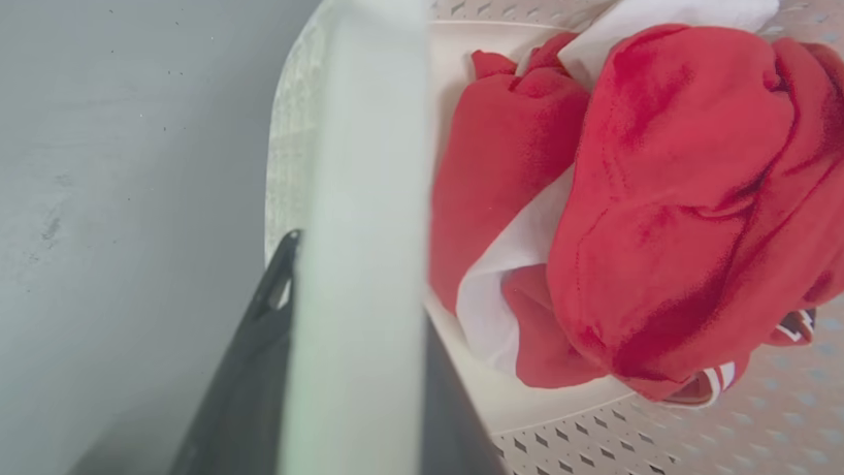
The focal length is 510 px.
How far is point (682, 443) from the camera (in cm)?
24.2
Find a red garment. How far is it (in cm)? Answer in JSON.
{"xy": [735, 155], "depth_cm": 17.4}
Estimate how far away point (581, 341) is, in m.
0.202
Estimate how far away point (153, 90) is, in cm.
24.2
